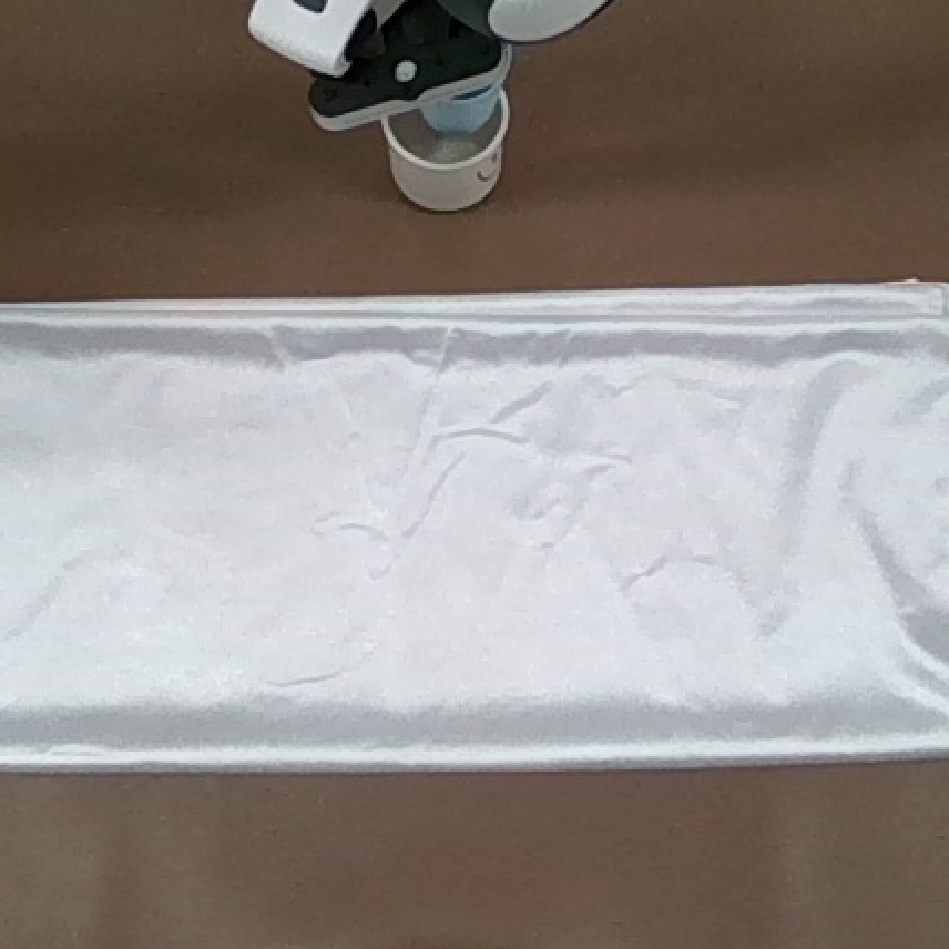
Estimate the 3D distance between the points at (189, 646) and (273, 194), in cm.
35.7
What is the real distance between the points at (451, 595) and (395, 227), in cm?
29.2
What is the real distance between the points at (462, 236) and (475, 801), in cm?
42.1
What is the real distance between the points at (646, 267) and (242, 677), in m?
0.430
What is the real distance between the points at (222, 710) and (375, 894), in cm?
16.1
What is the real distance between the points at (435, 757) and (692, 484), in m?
0.268
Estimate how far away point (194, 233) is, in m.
1.154
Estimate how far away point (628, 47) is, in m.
1.205
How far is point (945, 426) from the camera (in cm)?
107.6
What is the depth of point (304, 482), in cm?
107.6
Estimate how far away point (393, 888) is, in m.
0.979
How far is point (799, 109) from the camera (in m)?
1.180
